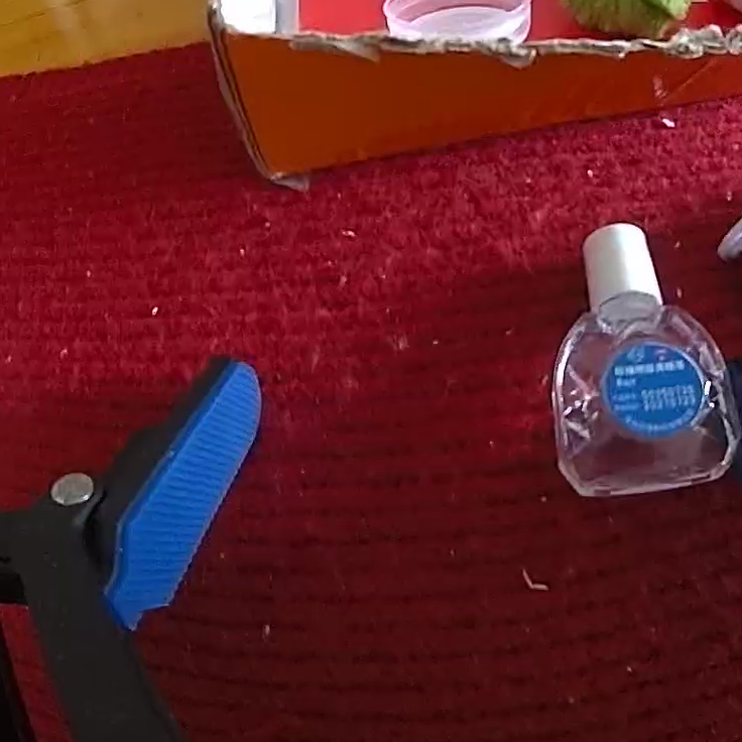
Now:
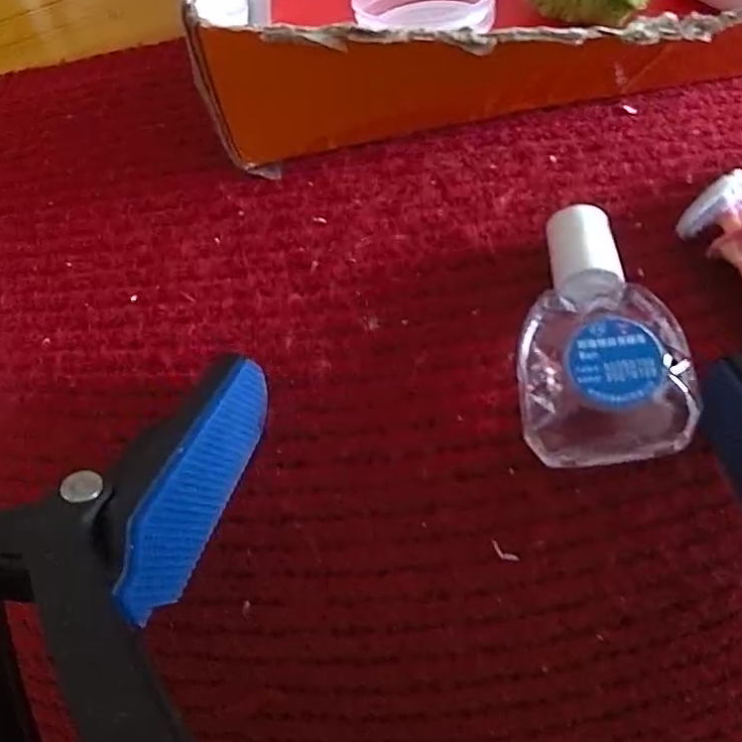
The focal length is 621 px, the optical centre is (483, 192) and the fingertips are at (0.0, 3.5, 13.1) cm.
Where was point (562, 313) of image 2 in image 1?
[599, 335]
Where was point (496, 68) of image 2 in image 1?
[534, 79]
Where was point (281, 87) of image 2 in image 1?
[310, 95]
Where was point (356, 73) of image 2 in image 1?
[388, 82]
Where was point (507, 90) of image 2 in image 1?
[545, 102]
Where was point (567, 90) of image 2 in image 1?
[605, 102]
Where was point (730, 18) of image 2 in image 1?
out of view
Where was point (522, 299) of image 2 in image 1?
[557, 320]
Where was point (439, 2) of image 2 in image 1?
[473, 8]
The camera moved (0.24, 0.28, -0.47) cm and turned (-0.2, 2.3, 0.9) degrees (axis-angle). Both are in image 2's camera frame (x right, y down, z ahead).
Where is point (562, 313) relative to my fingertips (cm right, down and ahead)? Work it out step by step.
Same point in image 1: (599, 335)
Lens distortion: too large to triangulate
Estimated depth ≈ 11.7 cm
Right of the camera = (x − centre x) × depth ÷ focal length = (562 − 483) × 11.7 ÷ 621 = 1.5 cm
Down from the camera = (y − centre y) × depth ÷ focal length = (313 − 192) × 11.7 ÷ 621 = 2.3 cm
Offset = (right, down, depth) − fingertips = (1.5, 2.3, 11.7) − (0.0, 3.5, 13.1) = (1.5, -1.2, -1.4) cm
Between the fingers? maybe
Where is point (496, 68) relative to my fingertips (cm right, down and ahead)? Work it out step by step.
Same point in image 1: (534, 79)
Lens distortion: too large to triangulate
Estimated depth ≈ 13.4 cm
Right of the camera = (x − centre x) × depth ÷ focal length = (496 − 483) × 13.4 ÷ 621 = 0.3 cm
Down from the camera = (y − centre y) × depth ÷ focal length = (68 − 192) × 13.4 ÷ 621 = -2.7 cm
Offset = (right, down, depth) − fingertips = (0.3, -2.7, 13.4) − (0.0, 3.5, 13.1) = (0.3, -6.2, 0.3) cm
Between the fingers? no
